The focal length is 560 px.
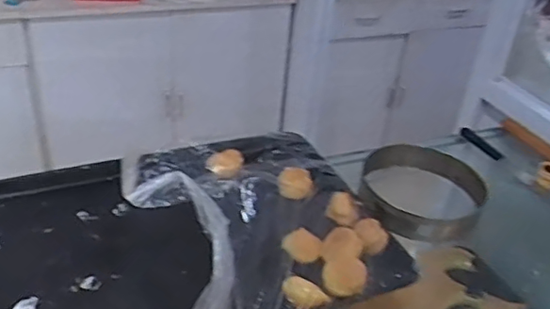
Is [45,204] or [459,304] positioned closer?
[45,204]

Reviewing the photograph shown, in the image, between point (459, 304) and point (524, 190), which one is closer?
point (524, 190)

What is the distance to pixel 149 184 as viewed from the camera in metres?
0.89

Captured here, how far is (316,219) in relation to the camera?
0.84 meters

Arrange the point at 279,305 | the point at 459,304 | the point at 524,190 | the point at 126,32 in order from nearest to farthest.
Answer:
the point at 279,305 → the point at 524,190 → the point at 459,304 → the point at 126,32

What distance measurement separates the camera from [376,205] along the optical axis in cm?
86.1

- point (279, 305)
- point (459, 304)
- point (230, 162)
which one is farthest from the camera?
point (459, 304)

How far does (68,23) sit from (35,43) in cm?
12.4

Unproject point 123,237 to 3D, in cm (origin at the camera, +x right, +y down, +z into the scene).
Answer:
(-22.2, 12.2, 82.5)

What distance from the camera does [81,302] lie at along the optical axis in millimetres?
715

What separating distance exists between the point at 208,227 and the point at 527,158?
615 mm

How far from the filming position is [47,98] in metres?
1.78

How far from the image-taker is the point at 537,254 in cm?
101.9

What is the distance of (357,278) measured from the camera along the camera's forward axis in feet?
2.41

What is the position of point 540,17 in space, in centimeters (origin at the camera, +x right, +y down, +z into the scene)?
(49.2, -25.4, 104.3)

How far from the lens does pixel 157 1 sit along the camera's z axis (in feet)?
5.90

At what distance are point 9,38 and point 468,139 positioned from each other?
131.1 centimetres

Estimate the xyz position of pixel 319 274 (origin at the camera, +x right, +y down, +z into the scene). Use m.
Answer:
(0.061, 0.162, 0.761)

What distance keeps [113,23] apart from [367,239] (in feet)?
3.87

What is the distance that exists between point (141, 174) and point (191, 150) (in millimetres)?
89

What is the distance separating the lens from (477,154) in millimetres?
1081

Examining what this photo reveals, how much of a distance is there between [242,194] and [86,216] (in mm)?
236

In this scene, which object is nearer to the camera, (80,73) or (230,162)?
(230,162)
